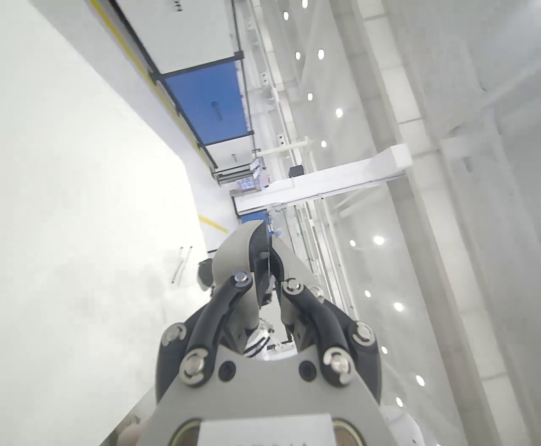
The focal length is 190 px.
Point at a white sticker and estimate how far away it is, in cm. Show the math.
Position in the image: (299, 429)
Edge pixels: (200, 429), (332, 429)
Apparent size = 332 - 200 = 132 px
Physical size ≈ 3.6 cm
Distance from the camera = focal length × physical size / apparent size = 190 × 3.6 / 132 = 5.2 cm
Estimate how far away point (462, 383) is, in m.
2.451
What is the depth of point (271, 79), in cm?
470.0
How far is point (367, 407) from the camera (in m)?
0.054
